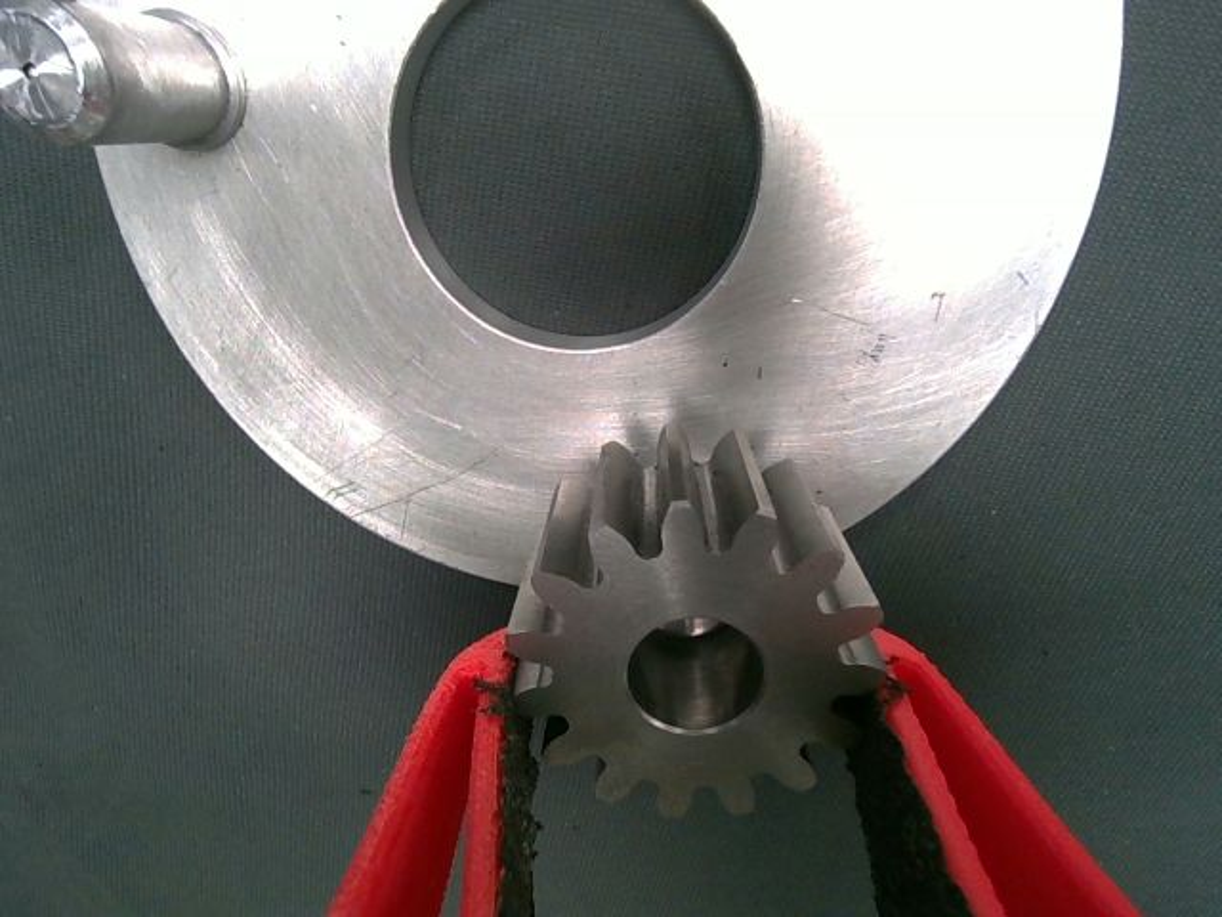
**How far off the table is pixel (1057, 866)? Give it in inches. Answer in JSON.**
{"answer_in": 2.7}

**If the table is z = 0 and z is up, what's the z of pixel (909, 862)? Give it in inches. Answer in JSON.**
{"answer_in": 2.4}

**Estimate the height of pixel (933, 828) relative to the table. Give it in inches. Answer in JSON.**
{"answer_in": 2.5}

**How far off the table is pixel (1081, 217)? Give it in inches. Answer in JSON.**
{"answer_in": 0.0}

